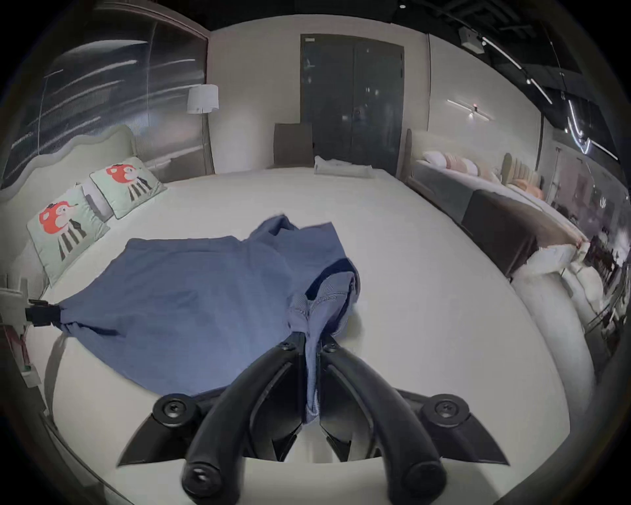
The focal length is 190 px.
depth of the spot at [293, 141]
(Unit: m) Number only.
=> 1.57
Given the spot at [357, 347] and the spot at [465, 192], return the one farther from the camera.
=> spot at [465, 192]
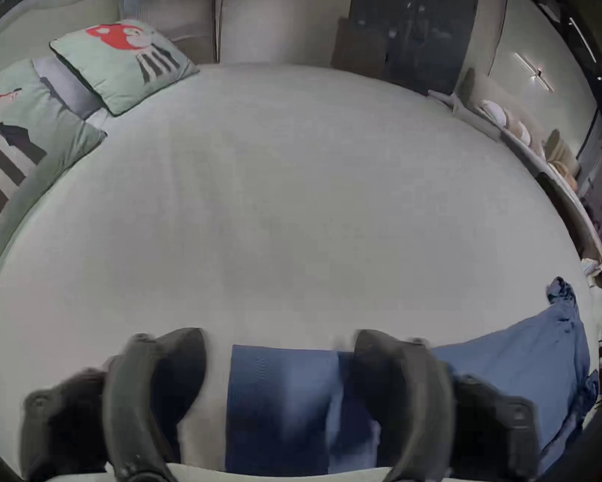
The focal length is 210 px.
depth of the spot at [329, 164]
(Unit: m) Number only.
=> 0.24
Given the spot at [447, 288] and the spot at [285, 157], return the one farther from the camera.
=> spot at [285, 157]
